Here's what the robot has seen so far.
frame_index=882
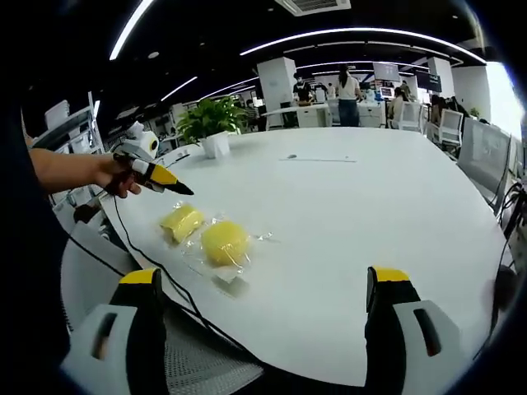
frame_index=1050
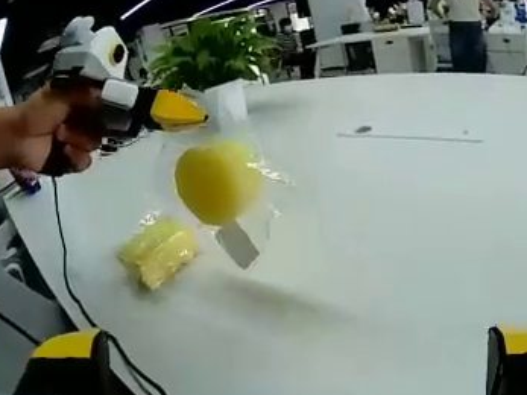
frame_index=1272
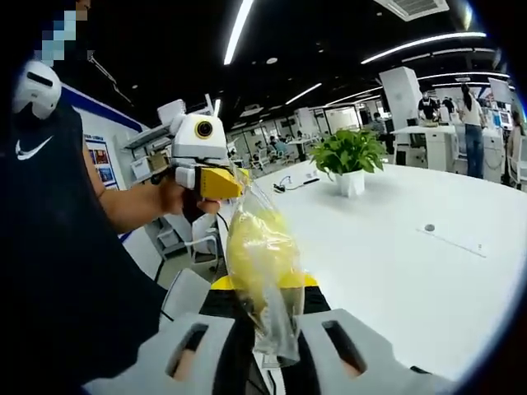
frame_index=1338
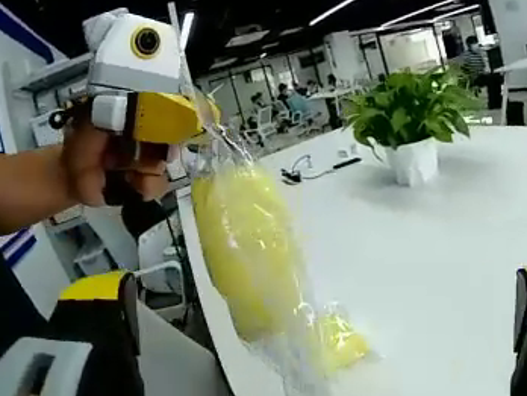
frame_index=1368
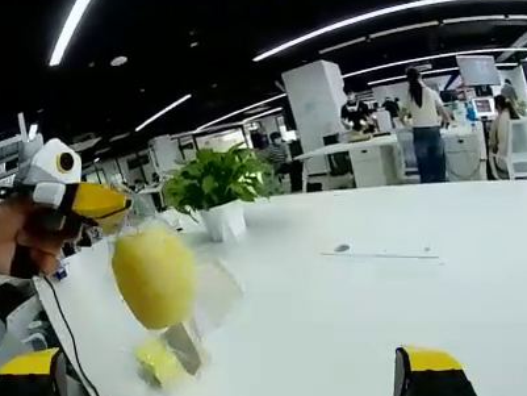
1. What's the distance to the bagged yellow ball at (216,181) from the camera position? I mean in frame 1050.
Estimated at 27 cm.
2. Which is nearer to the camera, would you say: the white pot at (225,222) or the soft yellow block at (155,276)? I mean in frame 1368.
Should be the soft yellow block.
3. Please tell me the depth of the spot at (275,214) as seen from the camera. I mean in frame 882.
I'd estimate 37 cm.
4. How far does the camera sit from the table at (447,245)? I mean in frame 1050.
30 cm, roughly.
